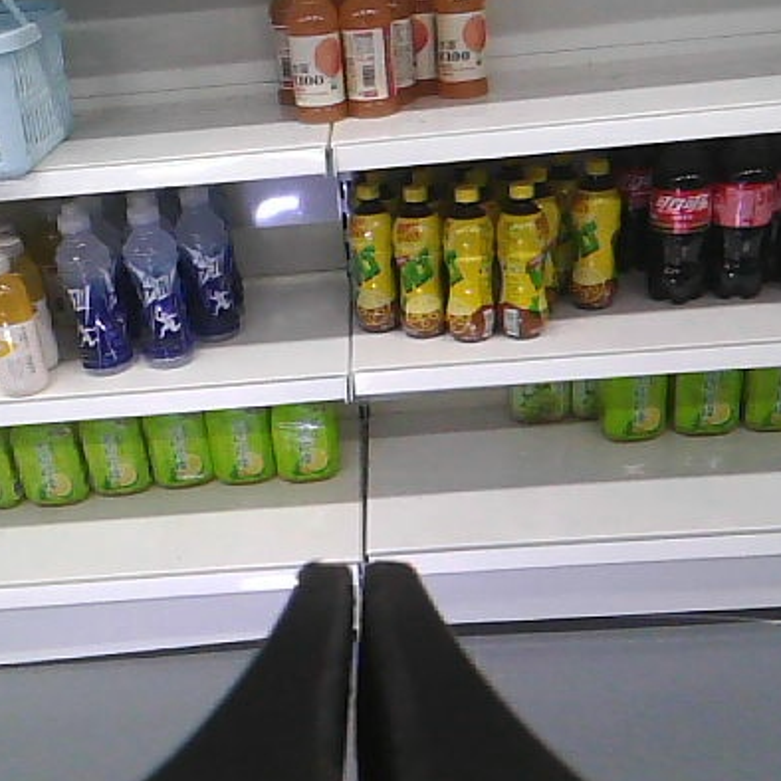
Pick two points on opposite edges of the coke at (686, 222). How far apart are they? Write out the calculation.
True size: about 7.6 cm
Opposite edges: (648, 221), (708, 224)
Apparent size = sqrt((708 - 648)^2 + (224 - 221)^2) = 60 px
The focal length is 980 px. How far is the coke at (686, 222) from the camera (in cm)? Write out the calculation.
Depth = focal length * true size / apparent size = 980 * 7.6 / 60 = 124.1 cm
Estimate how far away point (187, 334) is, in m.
1.343
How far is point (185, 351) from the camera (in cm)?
134.3
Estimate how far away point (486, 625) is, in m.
1.410
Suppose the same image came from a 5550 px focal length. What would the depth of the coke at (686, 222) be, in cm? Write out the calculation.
Depth = focal length * true size / apparent size = 5550 * 7.6 / 60 = 703.0 cm
